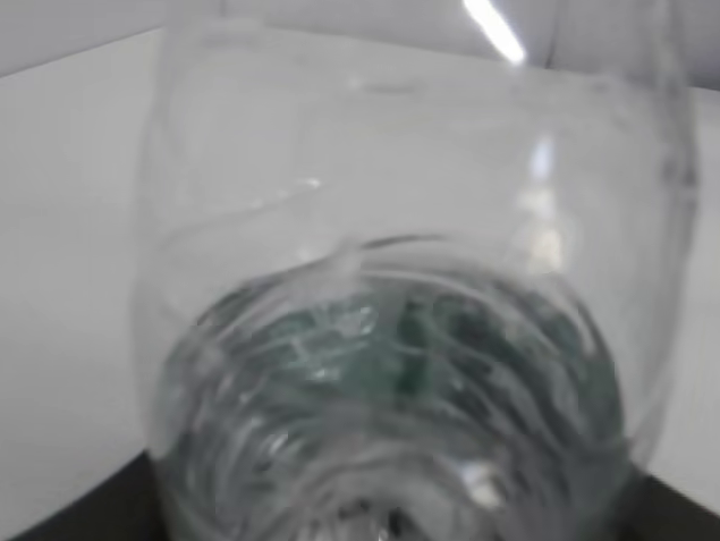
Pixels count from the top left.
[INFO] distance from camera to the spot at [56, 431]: 17 cm
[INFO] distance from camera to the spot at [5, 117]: 34 cm
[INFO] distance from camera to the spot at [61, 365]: 19 cm
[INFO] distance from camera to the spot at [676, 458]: 18 cm
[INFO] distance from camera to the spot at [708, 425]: 19 cm
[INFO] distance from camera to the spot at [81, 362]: 19 cm
